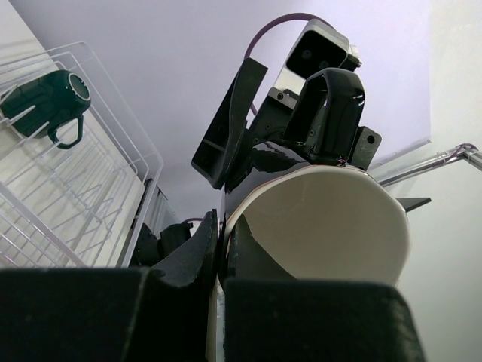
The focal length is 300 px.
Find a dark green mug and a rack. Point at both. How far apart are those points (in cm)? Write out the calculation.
Dark green mug: pixel (59, 94), depth ≈ 44.5 cm
Rack: pixel (69, 201), depth ≈ 54.6 cm
Difference in the image plane ≈ 17.5 cm
Depth difference = 54.6 − 44.5 = 10.1 cm
Total distance = √(difference in the image plane² + depth difference²) = √(17.5² + 10.1²) = 20.2 cm
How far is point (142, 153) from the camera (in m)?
0.842
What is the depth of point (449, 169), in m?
1.087
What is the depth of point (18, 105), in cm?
44.3
